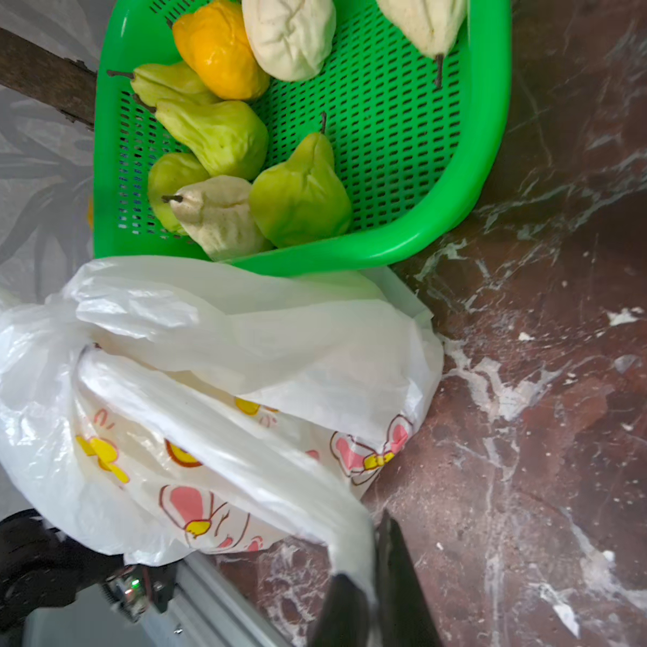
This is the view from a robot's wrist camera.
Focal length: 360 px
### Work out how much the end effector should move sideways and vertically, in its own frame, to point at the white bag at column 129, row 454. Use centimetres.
You'd move 9.9 cm to the left and 2.2 cm down.

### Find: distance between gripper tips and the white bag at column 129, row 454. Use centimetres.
Close to 11.2 cm.

